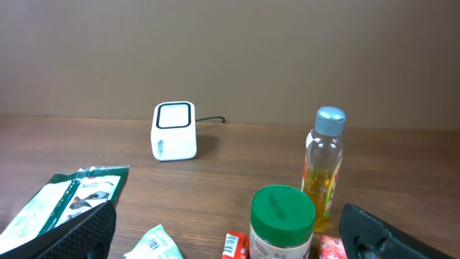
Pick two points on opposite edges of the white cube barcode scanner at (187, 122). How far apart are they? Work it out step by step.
Physical size ≈ 12.9 cm
Endpoints: (187, 101), (187, 159)
Size in pixels = 159 - 101 = 58 px
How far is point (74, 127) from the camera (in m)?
0.616
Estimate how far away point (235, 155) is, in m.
0.481
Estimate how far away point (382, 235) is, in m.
0.070
